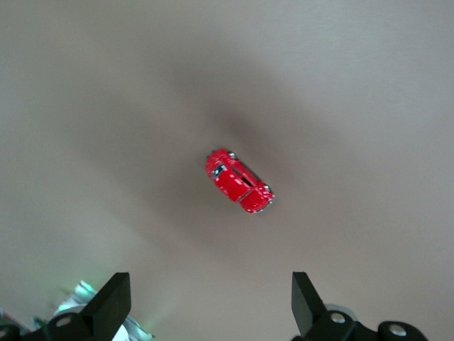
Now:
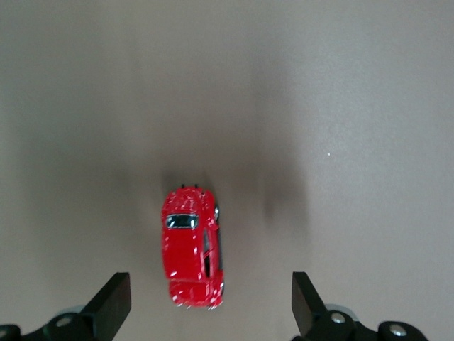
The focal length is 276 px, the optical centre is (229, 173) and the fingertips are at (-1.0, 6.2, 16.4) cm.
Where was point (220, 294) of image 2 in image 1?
[269, 192]
